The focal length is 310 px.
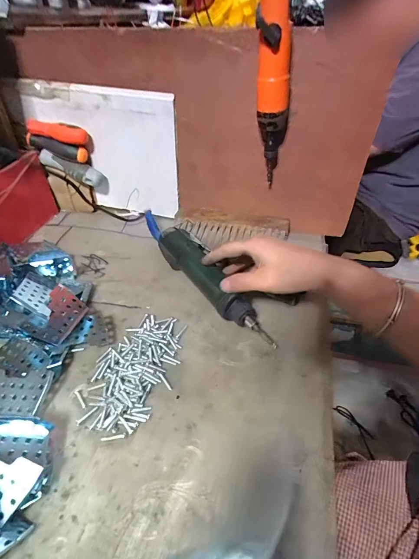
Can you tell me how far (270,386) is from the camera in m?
0.330

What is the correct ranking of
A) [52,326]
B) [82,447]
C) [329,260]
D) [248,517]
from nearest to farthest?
[248,517] < [82,447] < [329,260] < [52,326]

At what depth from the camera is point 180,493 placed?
0.853 feet

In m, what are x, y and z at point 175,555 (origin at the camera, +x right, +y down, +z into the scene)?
(-0.025, 0.204, 0.232)

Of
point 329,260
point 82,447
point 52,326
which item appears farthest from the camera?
point 52,326

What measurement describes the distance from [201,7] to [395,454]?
157.6cm

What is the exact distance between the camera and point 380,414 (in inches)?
44.36

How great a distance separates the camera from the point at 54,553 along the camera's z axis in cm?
23.4

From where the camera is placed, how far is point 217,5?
116.2 centimetres

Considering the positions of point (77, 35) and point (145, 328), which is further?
point (77, 35)

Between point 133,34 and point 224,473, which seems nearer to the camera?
point 224,473

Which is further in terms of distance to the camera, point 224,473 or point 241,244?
point 241,244

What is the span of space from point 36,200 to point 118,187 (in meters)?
0.143

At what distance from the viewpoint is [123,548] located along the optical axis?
0.771 feet

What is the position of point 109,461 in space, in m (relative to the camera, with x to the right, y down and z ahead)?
(-0.089, 0.162, 0.279)

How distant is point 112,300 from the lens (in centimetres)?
42.9

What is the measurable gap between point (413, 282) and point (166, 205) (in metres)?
1.707

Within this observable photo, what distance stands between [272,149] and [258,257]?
0.653 ft

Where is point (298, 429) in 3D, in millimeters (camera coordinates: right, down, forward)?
(84, 142, 297)

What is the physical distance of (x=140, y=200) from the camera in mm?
593

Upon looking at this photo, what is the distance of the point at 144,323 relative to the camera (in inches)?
15.35

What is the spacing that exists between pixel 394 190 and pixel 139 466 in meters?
0.983

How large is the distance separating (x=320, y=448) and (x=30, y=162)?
0.583m
